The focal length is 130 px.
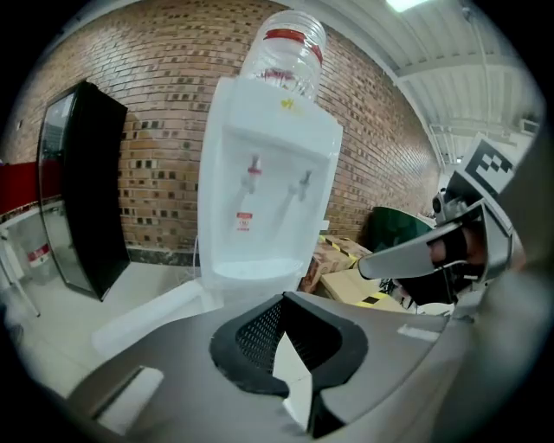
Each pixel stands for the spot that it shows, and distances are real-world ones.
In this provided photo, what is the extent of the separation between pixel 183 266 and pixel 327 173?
101.8 cm

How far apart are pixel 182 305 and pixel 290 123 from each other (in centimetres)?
44.5

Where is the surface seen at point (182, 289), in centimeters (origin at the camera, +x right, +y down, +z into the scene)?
(-22.6, 15.5, 24.6)

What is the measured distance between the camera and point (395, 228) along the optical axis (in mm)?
953

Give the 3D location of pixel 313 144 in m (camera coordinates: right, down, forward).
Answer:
(0.072, -0.163, 0.243)

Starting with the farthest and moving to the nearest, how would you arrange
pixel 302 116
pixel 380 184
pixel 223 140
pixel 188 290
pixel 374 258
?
1. pixel 380 184
2. pixel 188 290
3. pixel 302 116
4. pixel 223 140
5. pixel 374 258

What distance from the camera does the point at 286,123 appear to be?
208 mm

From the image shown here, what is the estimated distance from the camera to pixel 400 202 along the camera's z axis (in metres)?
1.49

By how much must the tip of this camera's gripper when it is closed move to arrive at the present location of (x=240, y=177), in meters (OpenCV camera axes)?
(-0.078, -0.135, 0.113)

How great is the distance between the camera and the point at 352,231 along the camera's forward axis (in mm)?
1255

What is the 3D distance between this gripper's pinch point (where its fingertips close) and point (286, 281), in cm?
25.1

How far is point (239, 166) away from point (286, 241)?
212mm

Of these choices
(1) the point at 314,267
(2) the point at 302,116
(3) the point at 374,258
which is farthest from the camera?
(1) the point at 314,267

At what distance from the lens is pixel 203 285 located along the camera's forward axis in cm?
26.5

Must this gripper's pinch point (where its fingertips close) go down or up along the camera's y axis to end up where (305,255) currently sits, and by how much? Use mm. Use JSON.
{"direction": "down", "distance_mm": 38}

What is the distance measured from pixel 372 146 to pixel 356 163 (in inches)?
12.29

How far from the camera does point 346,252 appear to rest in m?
0.84

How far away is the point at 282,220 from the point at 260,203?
69 millimetres

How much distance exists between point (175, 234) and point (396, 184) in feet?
7.61

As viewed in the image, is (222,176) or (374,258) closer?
(374,258)

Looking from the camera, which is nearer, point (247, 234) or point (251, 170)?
point (251, 170)

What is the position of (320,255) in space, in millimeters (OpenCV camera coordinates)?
(242, 188, 725)

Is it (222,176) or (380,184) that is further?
(380,184)

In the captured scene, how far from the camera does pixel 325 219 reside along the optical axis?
3.514 ft

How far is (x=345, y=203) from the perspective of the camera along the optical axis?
1098 millimetres

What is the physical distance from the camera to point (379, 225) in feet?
3.58

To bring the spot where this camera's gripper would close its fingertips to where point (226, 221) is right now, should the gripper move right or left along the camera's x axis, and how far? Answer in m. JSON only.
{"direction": "left", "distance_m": 0.115}
